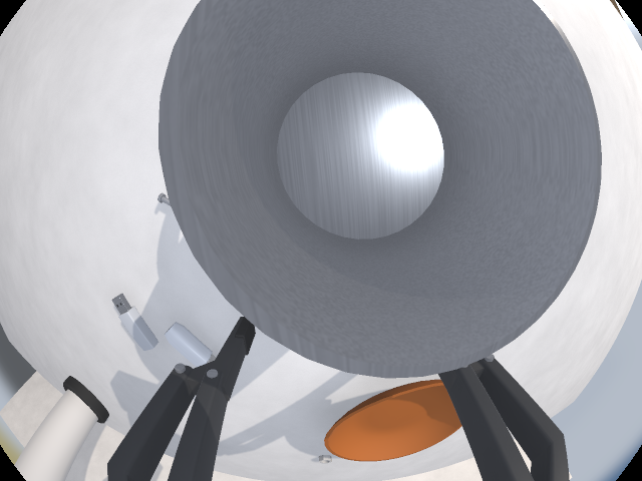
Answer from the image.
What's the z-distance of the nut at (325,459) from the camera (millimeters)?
Somewhere near 176mm.
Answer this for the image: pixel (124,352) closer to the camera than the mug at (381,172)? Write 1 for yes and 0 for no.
0
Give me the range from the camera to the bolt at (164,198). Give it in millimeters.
102mm, roughly.
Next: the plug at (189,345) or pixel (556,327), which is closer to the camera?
The closer one is the plug at (189,345).
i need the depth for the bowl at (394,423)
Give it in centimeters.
Roughly 15.8cm from the viewpoint.
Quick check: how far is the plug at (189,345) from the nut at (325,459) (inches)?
My estimate is 7.8in.
